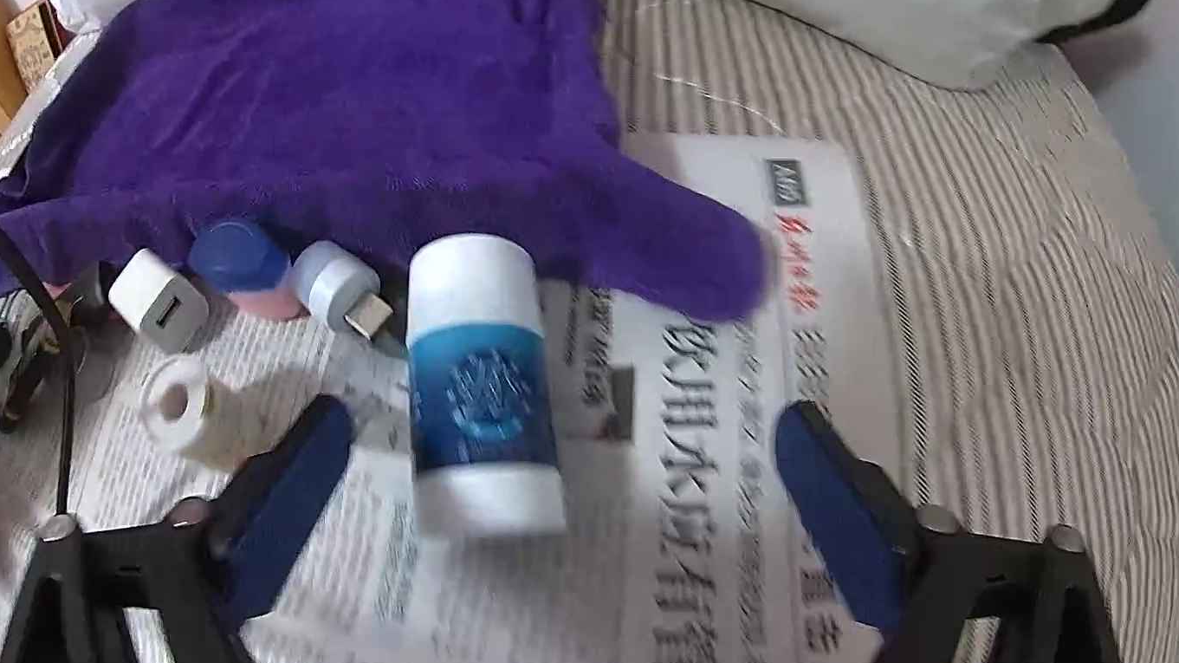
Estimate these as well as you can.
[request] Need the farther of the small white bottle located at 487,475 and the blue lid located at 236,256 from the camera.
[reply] blue lid
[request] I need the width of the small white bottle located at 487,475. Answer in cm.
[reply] 3.3
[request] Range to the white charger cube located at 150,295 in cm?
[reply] 14.5
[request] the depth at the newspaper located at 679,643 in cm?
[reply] 10.6
